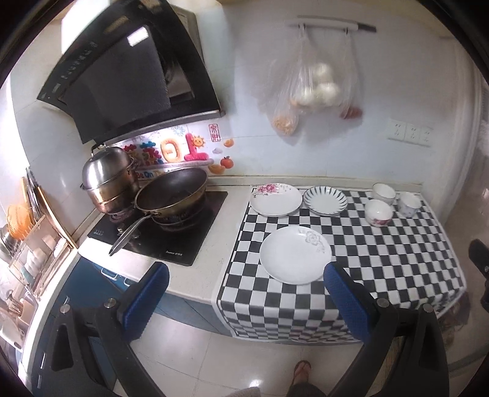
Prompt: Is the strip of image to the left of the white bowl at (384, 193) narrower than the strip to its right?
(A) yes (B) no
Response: (B) no

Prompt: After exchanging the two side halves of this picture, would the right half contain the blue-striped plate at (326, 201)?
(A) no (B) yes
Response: (A) no

